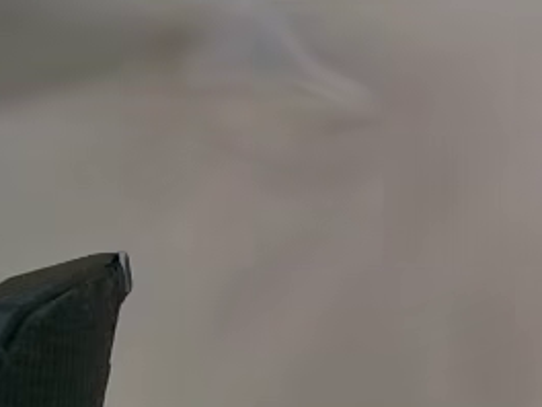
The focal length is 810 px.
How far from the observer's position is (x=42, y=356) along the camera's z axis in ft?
0.26

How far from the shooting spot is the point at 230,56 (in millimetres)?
370

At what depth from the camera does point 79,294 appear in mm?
88

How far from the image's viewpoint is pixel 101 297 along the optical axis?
9.6cm

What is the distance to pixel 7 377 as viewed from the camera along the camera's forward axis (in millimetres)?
71
